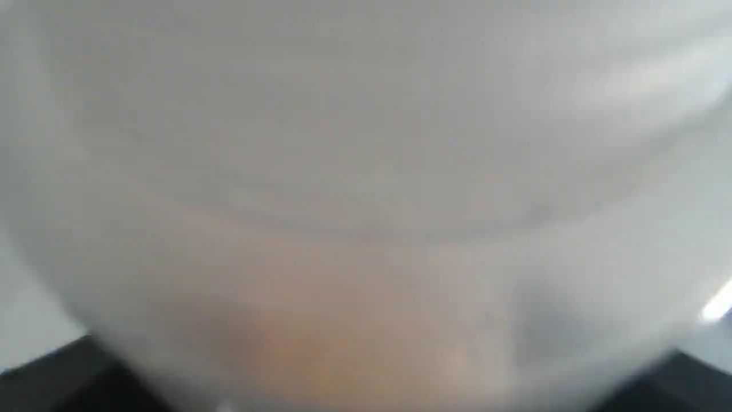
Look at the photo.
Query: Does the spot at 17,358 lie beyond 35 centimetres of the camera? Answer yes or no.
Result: no
